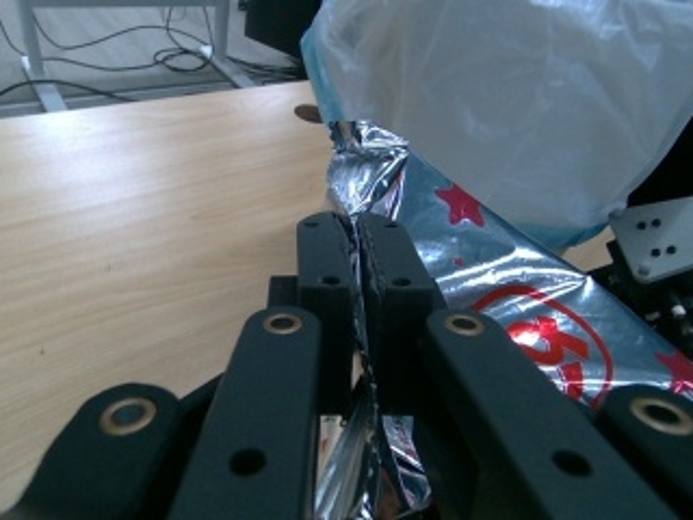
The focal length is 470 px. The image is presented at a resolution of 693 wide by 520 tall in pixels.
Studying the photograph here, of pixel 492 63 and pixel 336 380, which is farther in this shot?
pixel 492 63

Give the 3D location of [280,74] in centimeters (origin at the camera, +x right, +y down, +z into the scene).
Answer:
(-30.8, -85.5, 215.2)

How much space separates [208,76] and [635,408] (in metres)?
2.181

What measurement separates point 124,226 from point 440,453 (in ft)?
1.184

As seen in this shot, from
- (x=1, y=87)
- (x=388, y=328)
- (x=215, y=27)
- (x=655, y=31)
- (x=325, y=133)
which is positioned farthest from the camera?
(x=215, y=27)

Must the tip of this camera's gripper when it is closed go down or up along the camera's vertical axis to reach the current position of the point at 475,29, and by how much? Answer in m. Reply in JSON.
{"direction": "up", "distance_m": 0.097}

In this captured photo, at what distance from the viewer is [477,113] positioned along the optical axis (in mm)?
230

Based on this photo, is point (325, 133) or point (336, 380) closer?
point (336, 380)

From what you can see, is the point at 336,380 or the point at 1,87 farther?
the point at 1,87

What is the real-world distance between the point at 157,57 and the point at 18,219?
6.430 ft

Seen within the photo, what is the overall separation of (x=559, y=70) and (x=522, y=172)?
51mm

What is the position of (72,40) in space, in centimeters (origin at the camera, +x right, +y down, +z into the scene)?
(-118.9, -95.5, 195.3)

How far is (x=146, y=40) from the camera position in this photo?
2120 millimetres

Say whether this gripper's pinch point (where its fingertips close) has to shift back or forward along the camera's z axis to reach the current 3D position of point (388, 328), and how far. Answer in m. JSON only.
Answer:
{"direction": "back", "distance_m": 0.023}

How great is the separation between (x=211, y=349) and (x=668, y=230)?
282mm

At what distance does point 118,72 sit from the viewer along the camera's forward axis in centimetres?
184.1

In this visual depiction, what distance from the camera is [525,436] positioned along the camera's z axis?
0.181 ft

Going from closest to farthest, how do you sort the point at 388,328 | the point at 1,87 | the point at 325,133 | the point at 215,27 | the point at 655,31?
the point at 388,328, the point at 655,31, the point at 325,133, the point at 1,87, the point at 215,27

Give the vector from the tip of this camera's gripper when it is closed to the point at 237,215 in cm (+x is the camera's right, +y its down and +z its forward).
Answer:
(-9.6, -3.5, 30.9)

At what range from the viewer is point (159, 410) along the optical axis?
0.059 m

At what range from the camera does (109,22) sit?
216.5 centimetres

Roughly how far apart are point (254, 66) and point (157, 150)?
1.902 metres

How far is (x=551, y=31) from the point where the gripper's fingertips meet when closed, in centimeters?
16.0

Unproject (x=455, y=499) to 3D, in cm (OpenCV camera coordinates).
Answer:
(1.6, 3.5, 7.0)

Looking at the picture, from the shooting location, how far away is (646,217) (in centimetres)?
27.8

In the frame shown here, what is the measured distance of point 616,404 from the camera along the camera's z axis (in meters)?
0.064

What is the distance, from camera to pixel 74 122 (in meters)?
0.463
